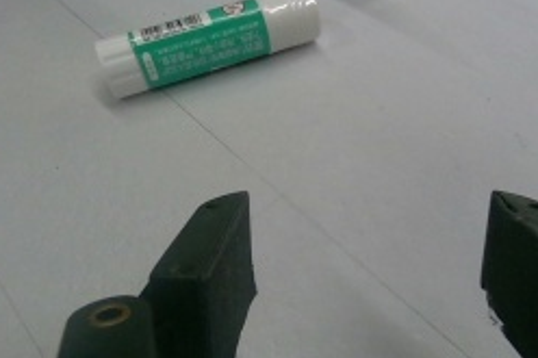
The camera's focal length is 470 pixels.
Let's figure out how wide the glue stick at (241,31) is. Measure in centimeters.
2.4
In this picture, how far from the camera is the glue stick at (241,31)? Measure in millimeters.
204
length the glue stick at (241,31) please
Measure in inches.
3.8
